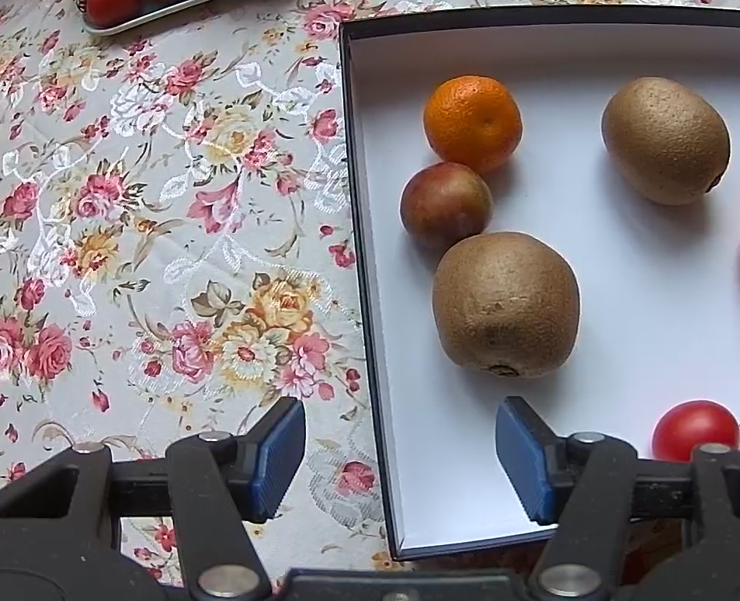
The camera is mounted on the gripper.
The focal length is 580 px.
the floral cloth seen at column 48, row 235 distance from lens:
260 millimetres
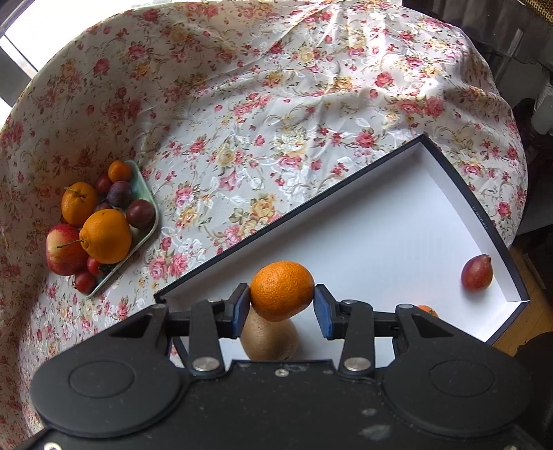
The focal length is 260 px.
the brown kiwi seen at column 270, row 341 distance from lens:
191 millimetres
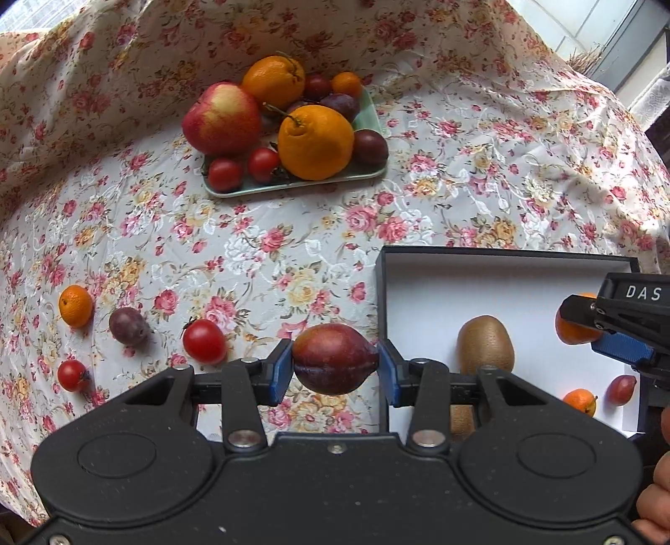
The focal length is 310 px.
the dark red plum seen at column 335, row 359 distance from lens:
123 millimetres
